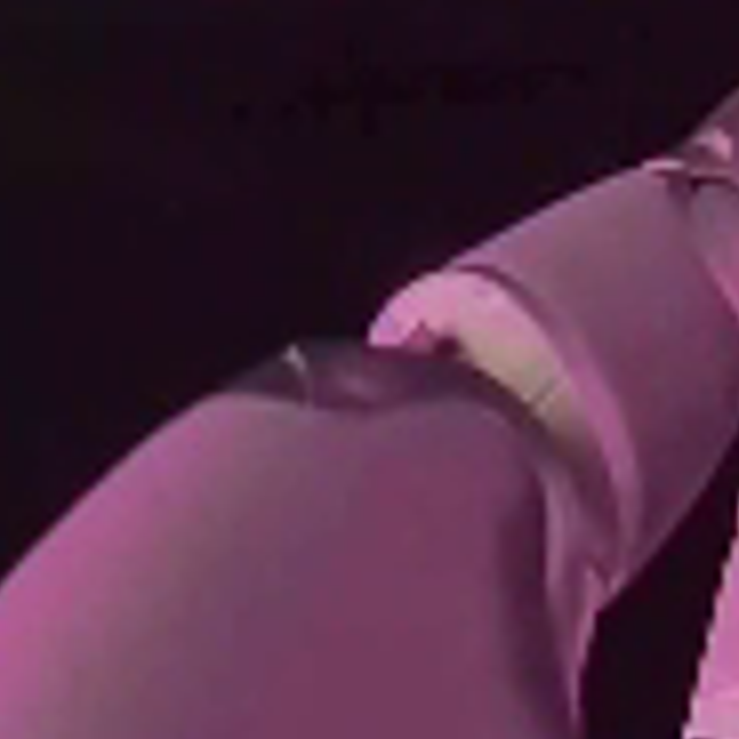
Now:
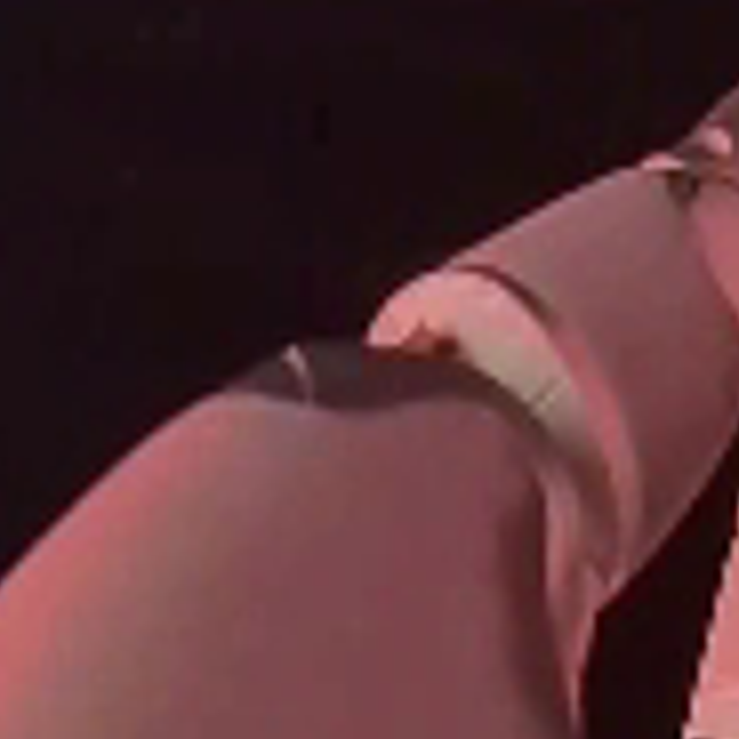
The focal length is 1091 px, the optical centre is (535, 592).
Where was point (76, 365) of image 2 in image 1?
[89, 338]
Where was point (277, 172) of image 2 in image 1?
[286, 141]
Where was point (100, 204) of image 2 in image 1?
[110, 179]
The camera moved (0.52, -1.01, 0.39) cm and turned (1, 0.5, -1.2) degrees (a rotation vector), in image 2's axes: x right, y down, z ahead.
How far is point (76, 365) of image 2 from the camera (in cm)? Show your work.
Same point in image 1: (89, 338)
Lens distortion: too large to triangulate
Depth ≈ 73.1 cm
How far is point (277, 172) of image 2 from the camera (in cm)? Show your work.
Same point in image 1: (286, 141)
Lens distortion: too large to triangulate
Depth ≈ 73.3 cm
